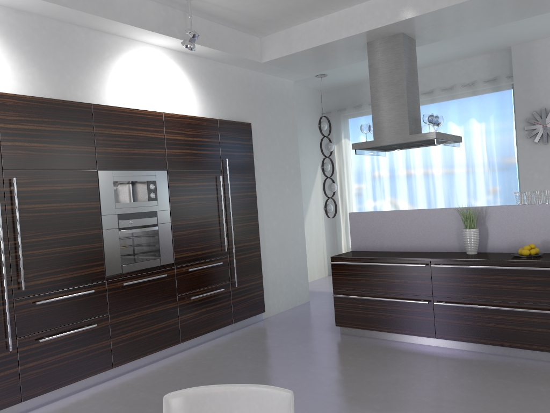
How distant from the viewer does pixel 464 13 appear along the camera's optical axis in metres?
4.68

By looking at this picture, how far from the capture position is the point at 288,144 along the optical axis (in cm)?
671

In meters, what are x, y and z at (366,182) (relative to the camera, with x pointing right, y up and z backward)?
(1.66, 0.43, -8.65)

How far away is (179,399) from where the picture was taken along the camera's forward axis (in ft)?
6.05

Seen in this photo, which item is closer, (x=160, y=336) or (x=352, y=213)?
(x=160, y=336)

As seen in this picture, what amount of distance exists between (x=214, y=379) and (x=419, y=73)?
6.13 m

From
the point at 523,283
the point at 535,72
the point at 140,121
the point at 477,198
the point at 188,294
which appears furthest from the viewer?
the point at 477,198

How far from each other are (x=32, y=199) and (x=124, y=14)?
185 centimetres

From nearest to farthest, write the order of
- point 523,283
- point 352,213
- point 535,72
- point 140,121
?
point 523,283, point 140,121, point 352,213, point 535,72

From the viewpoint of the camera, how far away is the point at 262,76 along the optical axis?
6335 mm

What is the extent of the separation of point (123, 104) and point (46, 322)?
2.10 meters

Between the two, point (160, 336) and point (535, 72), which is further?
point (535, 72)

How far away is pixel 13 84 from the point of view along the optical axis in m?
3.80

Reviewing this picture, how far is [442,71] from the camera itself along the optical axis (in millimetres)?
7759

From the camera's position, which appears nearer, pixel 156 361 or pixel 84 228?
pixel 84 228

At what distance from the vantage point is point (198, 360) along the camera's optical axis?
15.4 ft

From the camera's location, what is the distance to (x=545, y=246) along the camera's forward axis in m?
4.33

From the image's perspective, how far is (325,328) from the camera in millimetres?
5453

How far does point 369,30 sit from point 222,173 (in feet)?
7.34

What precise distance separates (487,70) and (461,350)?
4772 millimetres

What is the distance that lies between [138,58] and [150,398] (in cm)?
318

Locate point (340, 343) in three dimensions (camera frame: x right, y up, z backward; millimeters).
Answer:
(672, -1402, -4867)

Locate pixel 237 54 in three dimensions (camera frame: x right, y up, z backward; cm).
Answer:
(-44, 176, -549)
